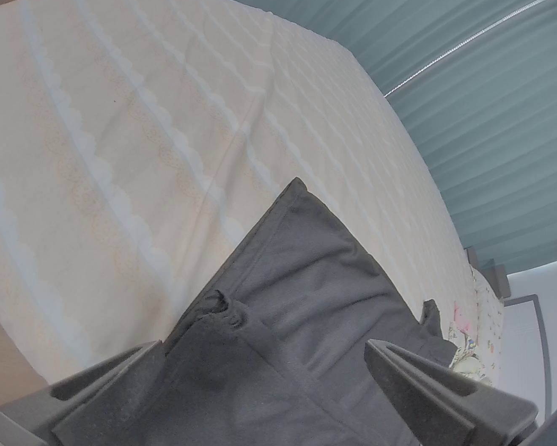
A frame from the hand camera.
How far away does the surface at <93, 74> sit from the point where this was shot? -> around 14.8 centimetres
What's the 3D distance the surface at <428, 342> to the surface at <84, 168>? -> around 60.6 centimetres
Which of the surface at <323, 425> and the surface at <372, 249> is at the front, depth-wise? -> the surface at <323, 425>
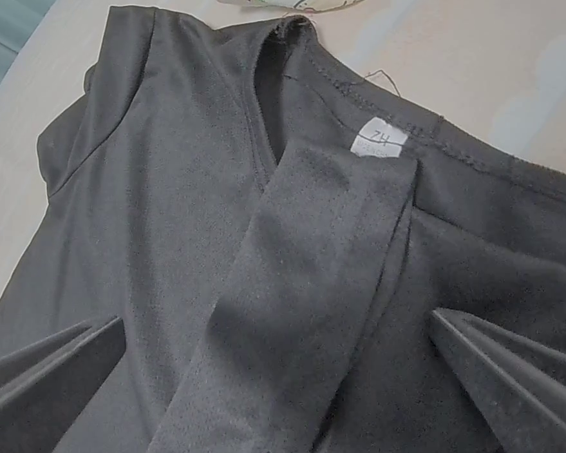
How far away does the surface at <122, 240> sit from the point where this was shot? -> around 18.4 centimetres
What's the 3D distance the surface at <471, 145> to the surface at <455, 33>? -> around 5.3 centimetres
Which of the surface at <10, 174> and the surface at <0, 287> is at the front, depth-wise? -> the surface at <0, 287>
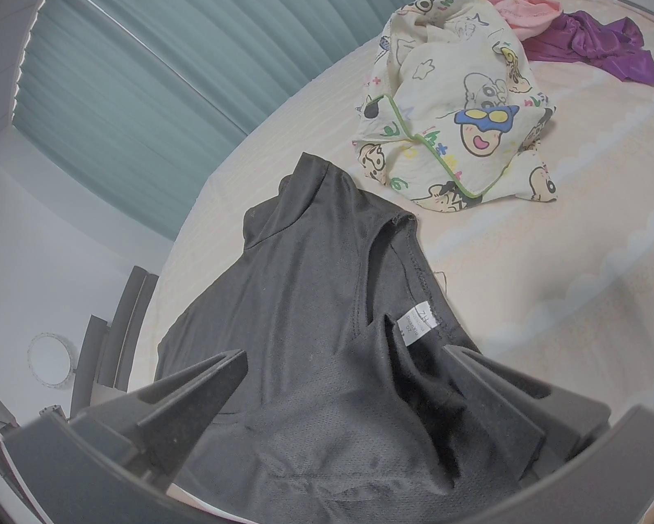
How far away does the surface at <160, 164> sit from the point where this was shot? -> around 147.3 centimetres
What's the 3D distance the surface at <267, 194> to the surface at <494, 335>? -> around 40.0 centimetres
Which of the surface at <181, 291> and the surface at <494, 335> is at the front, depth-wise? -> the surface at <494, 335>
